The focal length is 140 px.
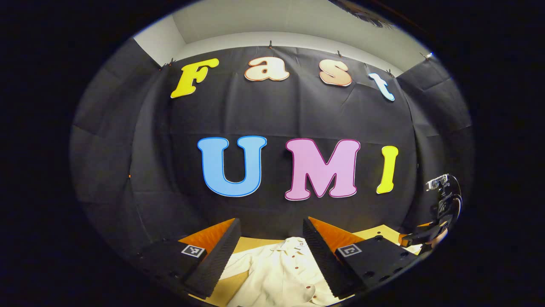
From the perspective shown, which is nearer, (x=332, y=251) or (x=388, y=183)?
(x=332, y=251)

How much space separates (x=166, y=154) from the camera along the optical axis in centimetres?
59.8

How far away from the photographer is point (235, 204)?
61.9 centimetres

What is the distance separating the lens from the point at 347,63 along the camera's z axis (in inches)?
24.15

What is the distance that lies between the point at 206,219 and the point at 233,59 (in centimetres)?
111.2

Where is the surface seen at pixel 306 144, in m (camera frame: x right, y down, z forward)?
(0.149, -0.059, 0.575)

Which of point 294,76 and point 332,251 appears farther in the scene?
point 294,76

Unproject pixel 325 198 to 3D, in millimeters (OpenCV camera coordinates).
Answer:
(253, 226, 581)

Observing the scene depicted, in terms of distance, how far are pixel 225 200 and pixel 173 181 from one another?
34.5 centimetres

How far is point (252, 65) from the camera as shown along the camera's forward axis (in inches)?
24.63

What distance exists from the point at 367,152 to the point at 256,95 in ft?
2.09

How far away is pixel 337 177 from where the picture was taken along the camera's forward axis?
570 mm

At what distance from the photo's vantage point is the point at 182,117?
593 mm

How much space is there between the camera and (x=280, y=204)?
59.9 centimetres

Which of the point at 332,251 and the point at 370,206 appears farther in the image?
the point at 370,206

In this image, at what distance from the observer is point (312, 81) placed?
60.9 cm

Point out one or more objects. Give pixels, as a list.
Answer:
- shirt (276,273)

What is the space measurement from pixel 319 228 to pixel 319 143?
51.9 centimetres
